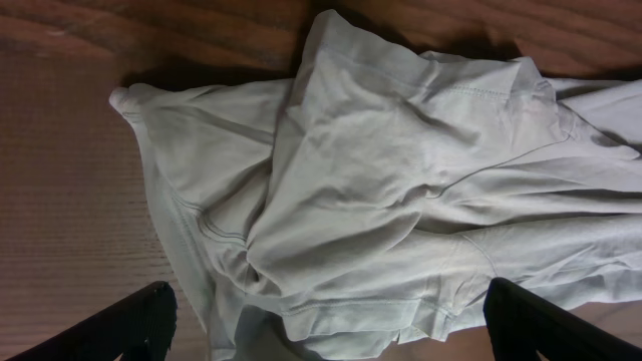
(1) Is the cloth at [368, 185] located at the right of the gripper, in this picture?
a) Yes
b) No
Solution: a
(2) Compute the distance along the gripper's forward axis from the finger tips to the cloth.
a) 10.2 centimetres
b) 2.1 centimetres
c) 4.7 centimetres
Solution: a
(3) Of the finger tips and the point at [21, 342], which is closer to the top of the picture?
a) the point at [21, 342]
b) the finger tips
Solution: b
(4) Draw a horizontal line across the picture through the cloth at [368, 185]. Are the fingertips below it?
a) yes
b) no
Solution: a
